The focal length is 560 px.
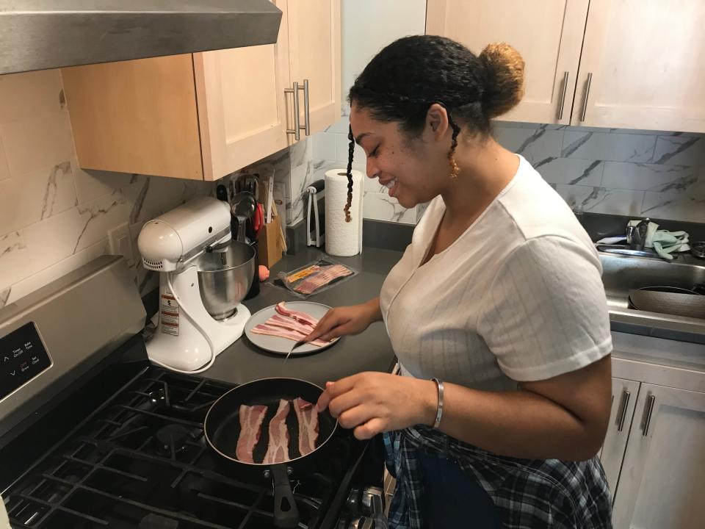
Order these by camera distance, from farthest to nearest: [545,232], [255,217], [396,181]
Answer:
[255,217]
[396,181]
[545,232]

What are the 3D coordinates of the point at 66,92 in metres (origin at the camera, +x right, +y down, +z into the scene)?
(-0.60, -0.36, 1.19)

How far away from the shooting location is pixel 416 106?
915 millimetres

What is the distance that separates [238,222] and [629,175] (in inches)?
53.5

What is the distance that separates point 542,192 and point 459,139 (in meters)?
0.17

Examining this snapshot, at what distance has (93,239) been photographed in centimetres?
131

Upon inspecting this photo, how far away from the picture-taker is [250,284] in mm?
1565

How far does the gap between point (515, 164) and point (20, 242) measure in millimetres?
966

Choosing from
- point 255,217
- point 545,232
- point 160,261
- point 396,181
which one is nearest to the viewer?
point 545,232

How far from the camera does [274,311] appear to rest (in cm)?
163

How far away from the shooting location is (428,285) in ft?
3.33

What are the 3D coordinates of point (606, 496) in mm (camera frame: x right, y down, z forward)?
(511, 467, 1136)

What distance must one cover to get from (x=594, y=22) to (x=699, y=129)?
1.39 ft

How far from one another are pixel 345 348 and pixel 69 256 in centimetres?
69

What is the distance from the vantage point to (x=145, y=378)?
52.6 inches

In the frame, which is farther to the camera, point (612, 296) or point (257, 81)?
point (612, 296)

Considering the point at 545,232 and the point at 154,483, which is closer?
the point at 545,232

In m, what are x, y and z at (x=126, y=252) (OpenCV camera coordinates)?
(-0.57, -0.03, 1.41)

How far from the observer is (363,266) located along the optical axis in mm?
2010

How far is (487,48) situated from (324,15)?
31.0 inches

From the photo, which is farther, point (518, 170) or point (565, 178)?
point (565, 178)

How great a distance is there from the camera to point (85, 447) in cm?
113

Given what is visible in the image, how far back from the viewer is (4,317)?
103 centimetres
